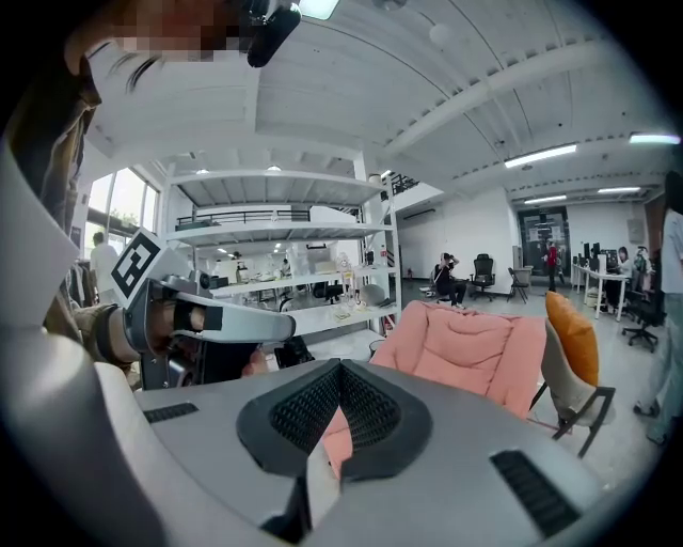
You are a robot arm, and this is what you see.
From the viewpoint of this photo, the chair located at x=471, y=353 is 19.5 in away.
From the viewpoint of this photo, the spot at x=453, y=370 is 21.2 in away.
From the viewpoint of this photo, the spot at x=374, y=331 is 79.7 in away.
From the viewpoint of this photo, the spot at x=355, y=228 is 53.1 in away.
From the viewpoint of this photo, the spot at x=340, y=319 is 52.9 in away.
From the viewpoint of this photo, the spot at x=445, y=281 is 116.8 in away.
